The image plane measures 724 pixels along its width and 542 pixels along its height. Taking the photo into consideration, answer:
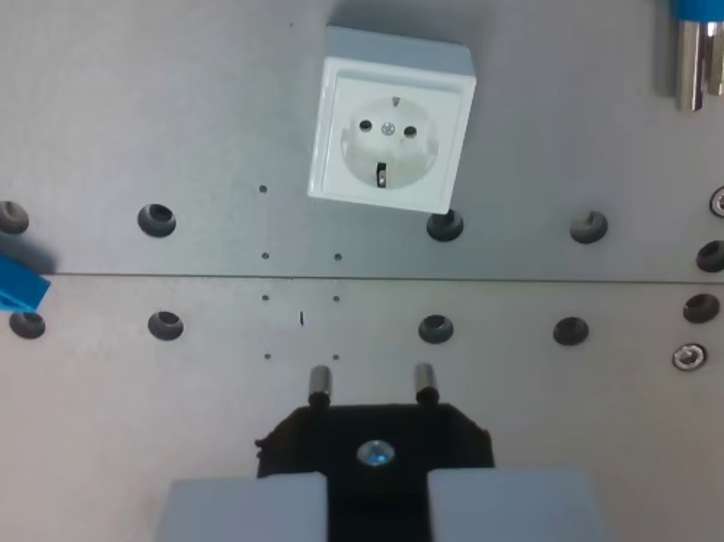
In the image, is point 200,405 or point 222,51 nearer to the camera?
point 222,51

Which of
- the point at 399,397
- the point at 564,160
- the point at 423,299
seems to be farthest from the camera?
the point at 399,397

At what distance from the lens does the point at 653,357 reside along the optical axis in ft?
1.532

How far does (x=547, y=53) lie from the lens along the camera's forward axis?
389 millimetres

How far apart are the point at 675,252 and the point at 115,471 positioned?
32.0cm

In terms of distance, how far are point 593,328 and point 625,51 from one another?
143mm

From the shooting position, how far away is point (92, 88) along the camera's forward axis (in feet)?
1.292

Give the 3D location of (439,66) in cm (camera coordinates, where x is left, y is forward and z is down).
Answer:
(-3.1, 35.4, -8.2)

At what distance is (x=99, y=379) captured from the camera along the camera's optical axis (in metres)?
0.467

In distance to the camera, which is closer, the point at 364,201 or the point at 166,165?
the point at 364,201

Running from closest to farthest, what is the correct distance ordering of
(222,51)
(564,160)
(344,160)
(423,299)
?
1. (344,160)
2. (222,51)
3. (564,160)
4. (423,299)

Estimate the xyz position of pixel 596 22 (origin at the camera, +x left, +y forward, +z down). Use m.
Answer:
(-0.101, 0.383, -0.107)

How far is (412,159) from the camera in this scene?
0.371 meters

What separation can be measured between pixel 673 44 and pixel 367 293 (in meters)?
0.182

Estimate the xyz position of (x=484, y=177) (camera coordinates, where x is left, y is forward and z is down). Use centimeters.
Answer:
(-5.8, 41.6, -4.4)

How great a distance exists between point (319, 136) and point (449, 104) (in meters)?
0.053

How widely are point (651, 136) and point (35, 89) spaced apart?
279 millimetres

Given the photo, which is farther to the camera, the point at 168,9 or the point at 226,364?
the point at 226,364

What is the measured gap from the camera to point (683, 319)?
1.496ft

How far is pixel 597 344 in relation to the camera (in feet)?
1.517

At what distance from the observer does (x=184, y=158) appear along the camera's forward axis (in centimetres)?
41.0

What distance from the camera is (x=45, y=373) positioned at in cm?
46.5

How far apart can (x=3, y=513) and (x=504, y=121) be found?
13.94 inches
